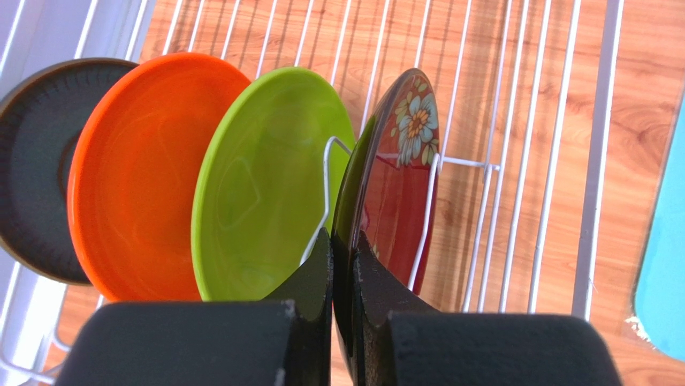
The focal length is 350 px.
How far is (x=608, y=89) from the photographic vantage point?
268 millimetres

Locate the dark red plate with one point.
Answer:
(392,209)

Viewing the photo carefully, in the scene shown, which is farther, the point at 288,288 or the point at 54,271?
the point at 54,271

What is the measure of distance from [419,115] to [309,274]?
0.398 ft

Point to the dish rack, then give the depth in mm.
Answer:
(597, 161), 262 mm

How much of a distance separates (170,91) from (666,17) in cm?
36.2

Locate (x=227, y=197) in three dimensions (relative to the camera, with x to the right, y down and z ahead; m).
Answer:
(-0.053, 0.001, 0.152)

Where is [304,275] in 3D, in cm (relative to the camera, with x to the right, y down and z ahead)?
(-1.2, 2.2, 9.4)

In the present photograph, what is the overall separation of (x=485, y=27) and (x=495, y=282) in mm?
205

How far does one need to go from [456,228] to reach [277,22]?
23.0 centimetres

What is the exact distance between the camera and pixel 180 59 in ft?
0.552

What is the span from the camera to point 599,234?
25.5cm

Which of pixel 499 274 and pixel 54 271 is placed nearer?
pixel 54 271

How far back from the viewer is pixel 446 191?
27.0 cm

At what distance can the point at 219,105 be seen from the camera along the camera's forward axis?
0.206 m

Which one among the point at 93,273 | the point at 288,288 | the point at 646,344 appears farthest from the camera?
the point at 646,344

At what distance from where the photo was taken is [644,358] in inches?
9.53

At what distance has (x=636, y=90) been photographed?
266 millimetres

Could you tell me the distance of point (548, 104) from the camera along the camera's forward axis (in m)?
0.271
